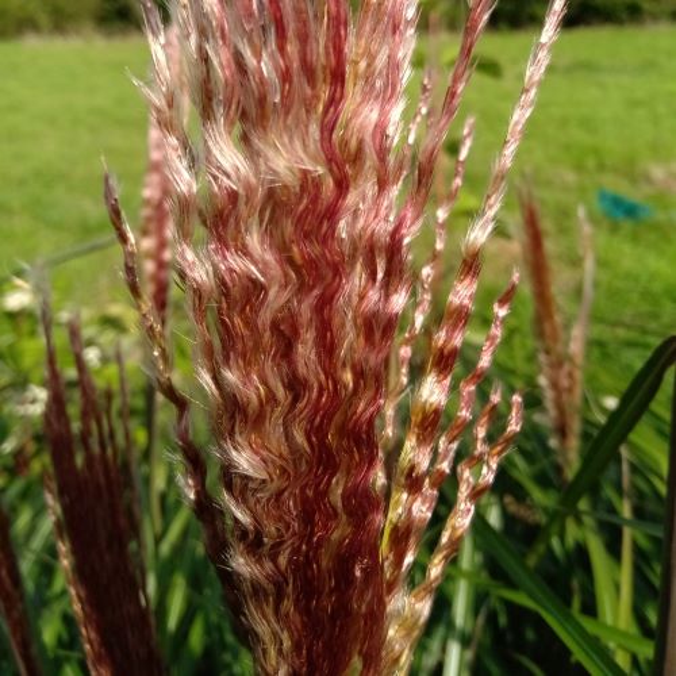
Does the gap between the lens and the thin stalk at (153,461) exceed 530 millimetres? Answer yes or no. yes
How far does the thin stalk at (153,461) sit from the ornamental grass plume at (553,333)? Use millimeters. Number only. 280
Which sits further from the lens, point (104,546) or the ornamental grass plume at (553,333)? ornamental grass plume at (553,333)
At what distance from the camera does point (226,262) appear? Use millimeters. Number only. 727
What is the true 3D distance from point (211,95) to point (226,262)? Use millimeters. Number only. 69
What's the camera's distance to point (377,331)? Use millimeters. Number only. 739
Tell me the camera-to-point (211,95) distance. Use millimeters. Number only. 730
